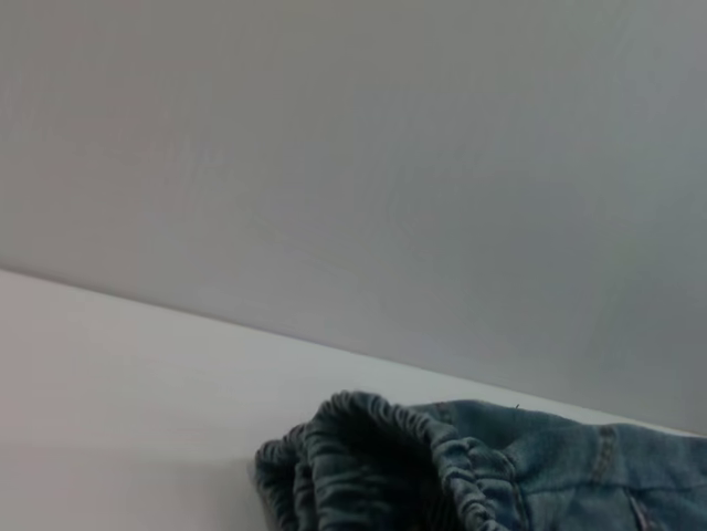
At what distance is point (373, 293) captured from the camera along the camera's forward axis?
36.7cm

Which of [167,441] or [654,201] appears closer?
[167,441]

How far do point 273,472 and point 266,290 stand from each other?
0.129 meters

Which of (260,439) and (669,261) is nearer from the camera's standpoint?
(260,439)

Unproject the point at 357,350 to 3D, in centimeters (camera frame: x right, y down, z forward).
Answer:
(0.7, 4.6, 38.3)

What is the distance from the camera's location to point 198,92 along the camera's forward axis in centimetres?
29.1

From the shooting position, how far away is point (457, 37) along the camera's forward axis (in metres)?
0.302

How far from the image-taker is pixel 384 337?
38.4 centimetres

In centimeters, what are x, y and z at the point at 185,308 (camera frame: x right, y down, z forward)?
(-8.1, 2.0, 34.3)

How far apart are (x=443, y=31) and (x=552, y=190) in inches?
4.29

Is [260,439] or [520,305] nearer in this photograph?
[260,439]

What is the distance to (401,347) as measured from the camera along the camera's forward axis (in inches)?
15.36

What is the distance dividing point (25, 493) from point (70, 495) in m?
0.012

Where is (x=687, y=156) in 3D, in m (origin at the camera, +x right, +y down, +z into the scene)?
(0.184, -0.060, 0.366)

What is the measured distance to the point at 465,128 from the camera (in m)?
0.328

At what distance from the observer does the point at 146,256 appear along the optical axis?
12.80 inches

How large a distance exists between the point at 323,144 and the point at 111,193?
3.89 inches

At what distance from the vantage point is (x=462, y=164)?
0.338 metres

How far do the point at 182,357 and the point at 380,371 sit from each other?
0.389ft

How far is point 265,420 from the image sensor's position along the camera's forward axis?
280 millimetres

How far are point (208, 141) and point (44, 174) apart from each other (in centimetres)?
7.1
